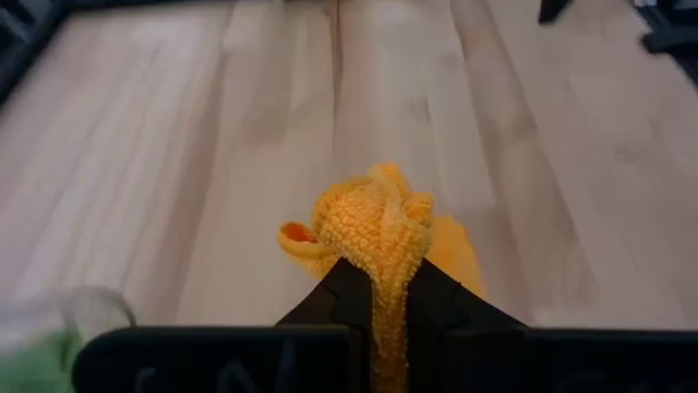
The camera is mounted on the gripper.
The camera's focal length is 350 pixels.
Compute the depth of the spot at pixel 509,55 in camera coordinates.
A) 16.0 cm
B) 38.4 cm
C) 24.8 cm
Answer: B
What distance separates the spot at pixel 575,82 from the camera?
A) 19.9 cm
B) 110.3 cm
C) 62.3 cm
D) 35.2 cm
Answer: D
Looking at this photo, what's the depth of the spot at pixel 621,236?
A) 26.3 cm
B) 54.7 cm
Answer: A
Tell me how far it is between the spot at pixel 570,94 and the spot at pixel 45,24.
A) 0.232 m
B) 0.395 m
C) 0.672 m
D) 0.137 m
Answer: C
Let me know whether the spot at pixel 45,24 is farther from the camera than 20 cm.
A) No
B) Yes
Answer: B
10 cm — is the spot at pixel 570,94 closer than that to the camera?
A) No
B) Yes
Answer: A
